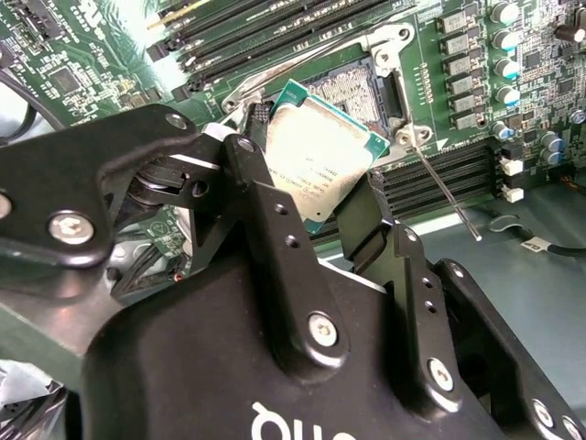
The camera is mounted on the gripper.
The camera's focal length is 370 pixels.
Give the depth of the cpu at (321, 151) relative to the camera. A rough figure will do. 14 cm
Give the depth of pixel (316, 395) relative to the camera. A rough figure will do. 6 cm
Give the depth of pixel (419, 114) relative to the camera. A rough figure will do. 19 cm
